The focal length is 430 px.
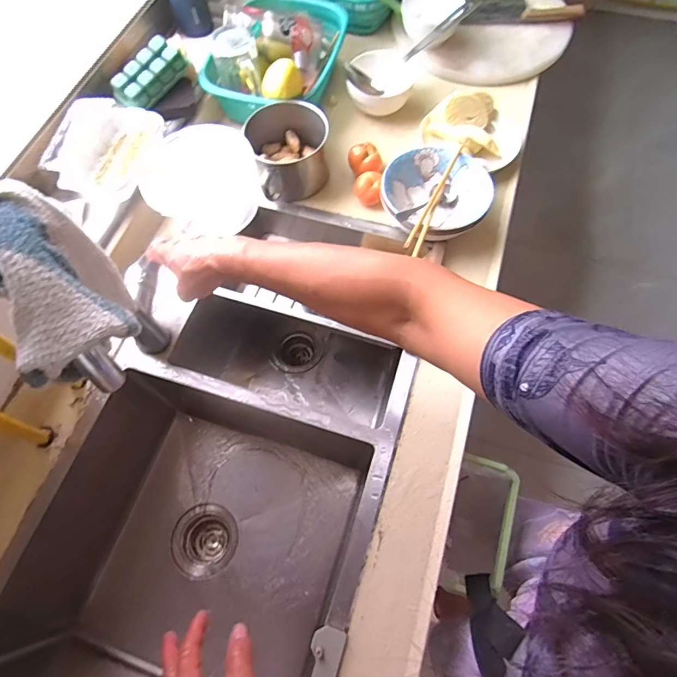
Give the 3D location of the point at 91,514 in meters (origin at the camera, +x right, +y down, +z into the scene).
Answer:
(-0.384, 0.274, 0.672)

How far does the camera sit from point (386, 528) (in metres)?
0.543

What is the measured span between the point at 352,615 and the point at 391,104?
835 millimetres

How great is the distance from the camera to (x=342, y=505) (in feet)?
2.436

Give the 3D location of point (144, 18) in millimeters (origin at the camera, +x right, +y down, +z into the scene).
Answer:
(-365, -603, 812)

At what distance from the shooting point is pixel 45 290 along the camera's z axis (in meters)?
0.296

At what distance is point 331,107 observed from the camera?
2.874ft

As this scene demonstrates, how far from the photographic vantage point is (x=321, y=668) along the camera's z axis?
1.579 ft

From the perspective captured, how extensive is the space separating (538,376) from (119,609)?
750 mm

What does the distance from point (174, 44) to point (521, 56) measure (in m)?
0.680

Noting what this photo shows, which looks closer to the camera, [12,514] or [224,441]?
[12,514]

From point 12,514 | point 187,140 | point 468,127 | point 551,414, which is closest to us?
point 551,414

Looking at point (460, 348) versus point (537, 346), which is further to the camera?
point (460, 348)

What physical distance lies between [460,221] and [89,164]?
0.604 m

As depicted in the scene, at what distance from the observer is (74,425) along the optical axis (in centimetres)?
61.7

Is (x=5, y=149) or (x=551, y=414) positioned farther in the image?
(x=5, y=149)

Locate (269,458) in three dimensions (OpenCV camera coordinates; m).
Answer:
(-0.125, 0.215, 0.776)

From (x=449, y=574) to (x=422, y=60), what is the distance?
0.954 m

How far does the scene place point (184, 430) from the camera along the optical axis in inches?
31.95

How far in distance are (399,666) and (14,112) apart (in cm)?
103.9

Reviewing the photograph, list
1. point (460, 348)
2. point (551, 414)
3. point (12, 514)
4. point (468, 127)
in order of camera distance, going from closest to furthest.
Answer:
point (551, 414)
point (460, 348)
point (12, 514)
point (468, 127)

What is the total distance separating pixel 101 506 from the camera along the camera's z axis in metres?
0.682

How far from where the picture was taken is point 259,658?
0.678m
